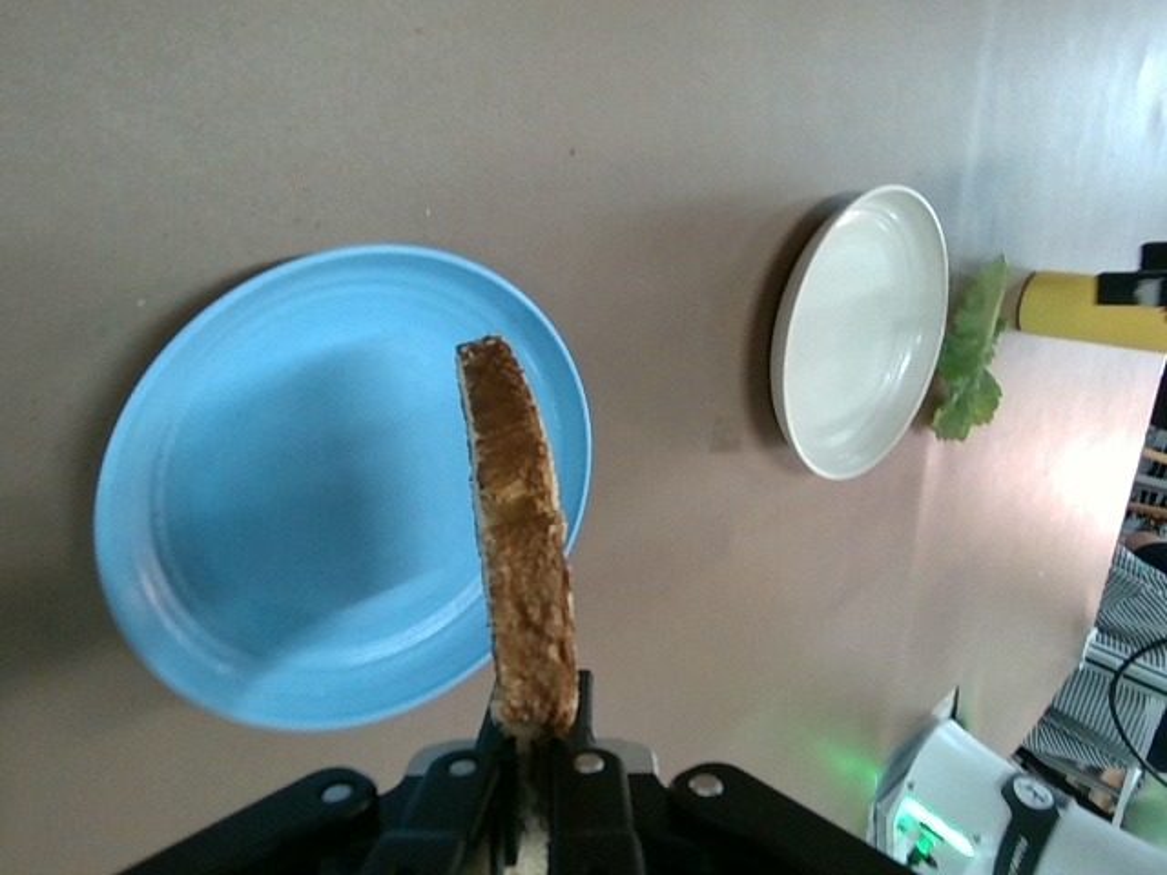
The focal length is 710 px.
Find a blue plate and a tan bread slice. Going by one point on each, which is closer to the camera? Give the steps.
Blue plate: at (285, 518), depth ≈ 27.4 cm
Tan bread slice: at (520, 524), depth ≈ 12.0 cm
Compare the depths: 12.0 < 27.4
Closer: tan bread slice
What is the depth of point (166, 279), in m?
0.235
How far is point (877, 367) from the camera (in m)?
0.531
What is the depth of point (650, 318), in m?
0.379
